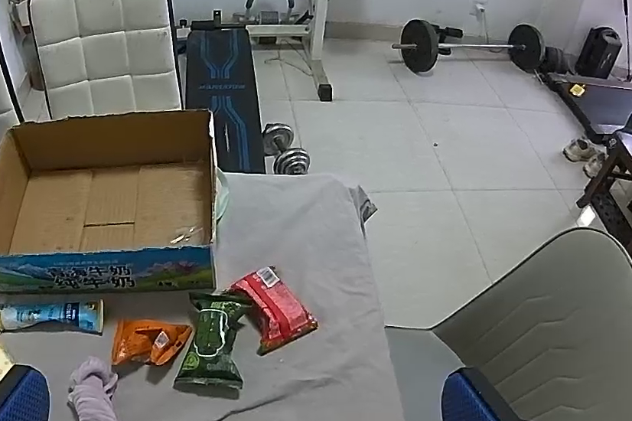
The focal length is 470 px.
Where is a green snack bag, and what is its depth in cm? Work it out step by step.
Pixel: (208, 362)
Opposite edges: (207, 386), (219, 294)
Apparent size = √((219 - 207)² + (386 - 294)²) = 93 px
Actual size ≈ 12.2 cm
Distance from the camera = focal length × actual size / apparent size = 470 × 12.2 / 93 = 61.7 cm
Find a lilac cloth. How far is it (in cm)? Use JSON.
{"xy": [93, 379], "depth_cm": 54.6}
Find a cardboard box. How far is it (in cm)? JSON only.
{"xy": [93, 203], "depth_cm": 74.4}
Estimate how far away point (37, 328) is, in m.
0.611
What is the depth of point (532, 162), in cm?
192.0
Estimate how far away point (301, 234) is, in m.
0.730
